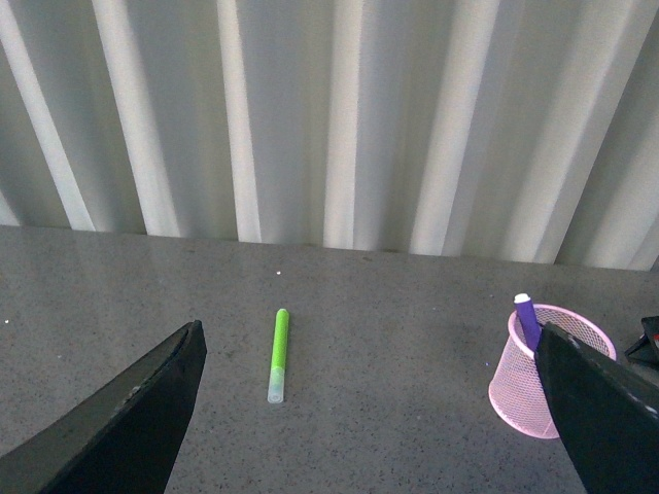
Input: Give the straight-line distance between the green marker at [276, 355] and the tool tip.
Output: From the end effector fingertips to the green marker at [276, 355] it is 375 mm.
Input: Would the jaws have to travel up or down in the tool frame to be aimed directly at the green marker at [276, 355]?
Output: In the gripper's frame, pointing straight at the green marker at [276, 355] requires the gripper to move down.
